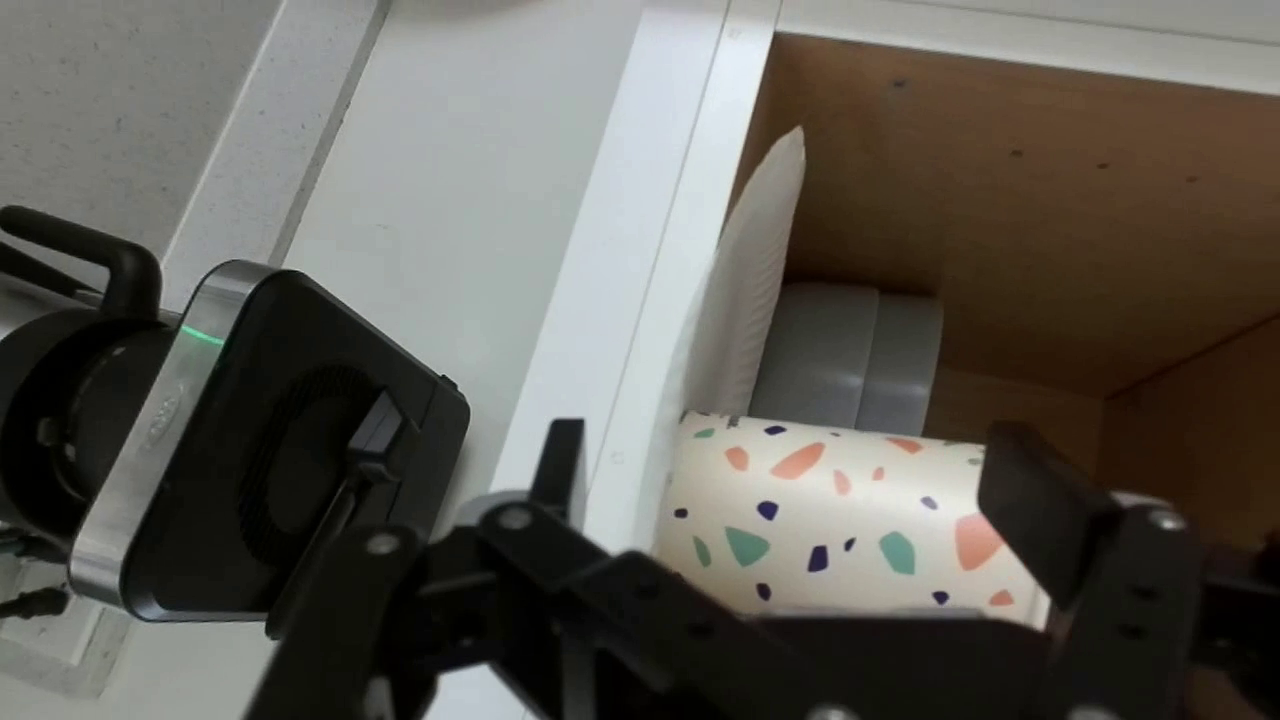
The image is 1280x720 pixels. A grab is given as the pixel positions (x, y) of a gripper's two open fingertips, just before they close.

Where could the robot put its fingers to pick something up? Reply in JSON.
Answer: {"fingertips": [[344, 499], [412, 401]]}

